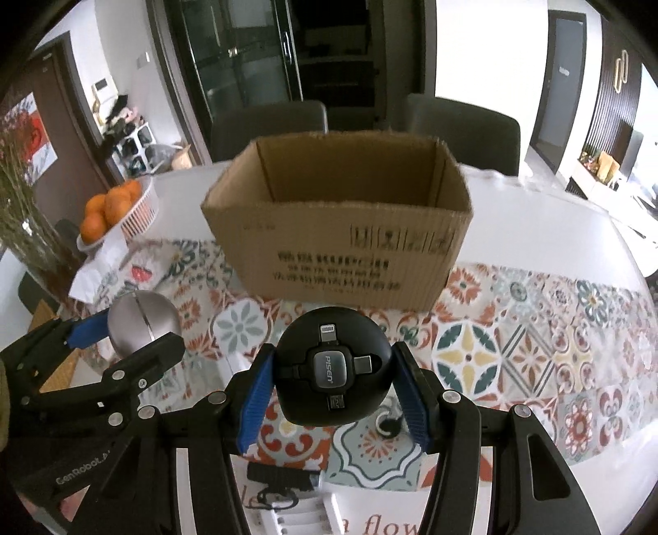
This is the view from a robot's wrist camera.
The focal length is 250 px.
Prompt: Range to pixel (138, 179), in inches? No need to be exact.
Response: Its depth is about 20 inches.

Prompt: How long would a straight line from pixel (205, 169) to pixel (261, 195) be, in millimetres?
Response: Approximately 420 millimetres.

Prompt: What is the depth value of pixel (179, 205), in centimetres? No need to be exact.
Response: 50 centimetres or so.

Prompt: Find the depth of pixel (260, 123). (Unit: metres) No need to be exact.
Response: Approximately 0.57 metres.

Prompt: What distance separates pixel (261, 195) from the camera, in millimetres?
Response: Close to 322 millimetres.

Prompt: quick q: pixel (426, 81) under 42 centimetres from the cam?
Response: No

